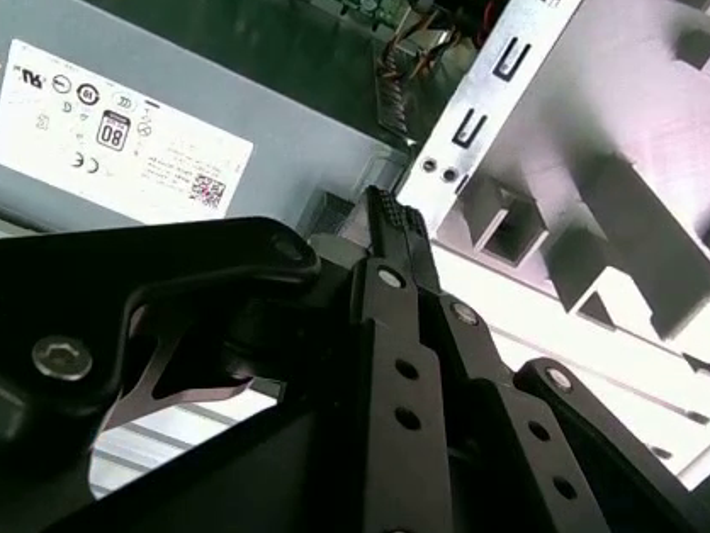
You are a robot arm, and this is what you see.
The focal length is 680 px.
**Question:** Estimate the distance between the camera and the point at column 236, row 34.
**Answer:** 23.3 cm.

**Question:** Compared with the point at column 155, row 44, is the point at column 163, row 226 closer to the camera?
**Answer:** Yes.

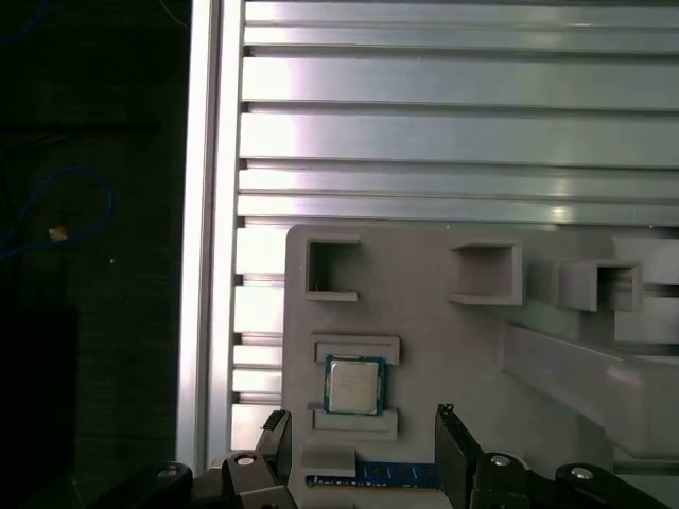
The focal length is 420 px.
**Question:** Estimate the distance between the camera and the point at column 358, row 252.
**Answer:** 28.0 cm.

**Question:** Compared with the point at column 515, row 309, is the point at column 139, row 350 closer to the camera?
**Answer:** No.

